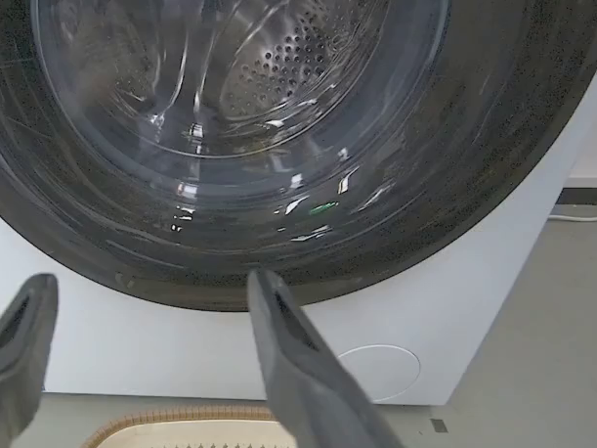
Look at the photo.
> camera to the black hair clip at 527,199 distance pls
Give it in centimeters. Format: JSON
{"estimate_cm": null}
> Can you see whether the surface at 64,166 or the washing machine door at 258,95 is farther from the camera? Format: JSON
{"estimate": "washing machine door at 258,95"}
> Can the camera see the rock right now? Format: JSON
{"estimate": false}
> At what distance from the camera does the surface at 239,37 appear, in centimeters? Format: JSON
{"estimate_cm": 42.3}
